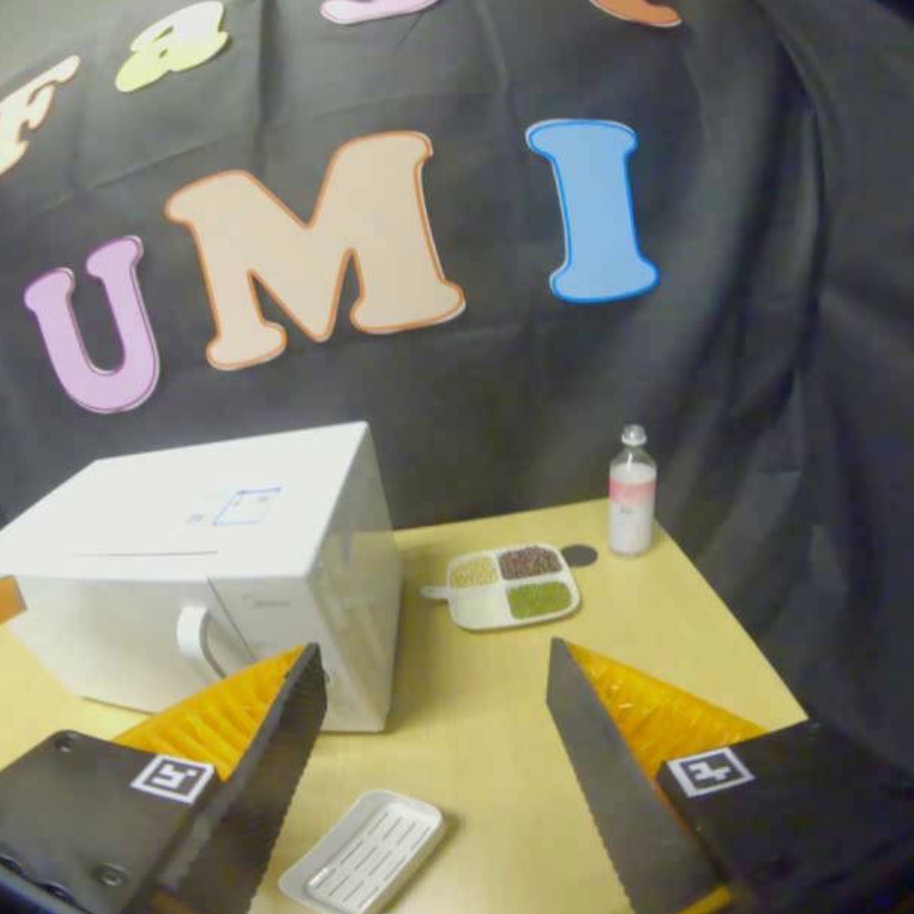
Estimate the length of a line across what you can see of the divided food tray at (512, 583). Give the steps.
Physical span ≈ 16.5 cm
Edges: (441, 599), (573, 577)
Apparent span = √((573 - 441)² + (599 - 577)²) = 134 px
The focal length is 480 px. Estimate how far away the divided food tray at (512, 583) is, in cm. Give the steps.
Depth = focal length × physical span / apparent span = 480 × 16.5 / 134 = 59.1 cm
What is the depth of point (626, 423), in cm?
66.5
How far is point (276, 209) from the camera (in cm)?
52.4
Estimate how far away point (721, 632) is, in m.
0.416
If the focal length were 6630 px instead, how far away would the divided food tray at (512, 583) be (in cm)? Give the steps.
Depth = focal length × physical span / apparent span = 6630 × 16.5 / 134 = 816.4 cm
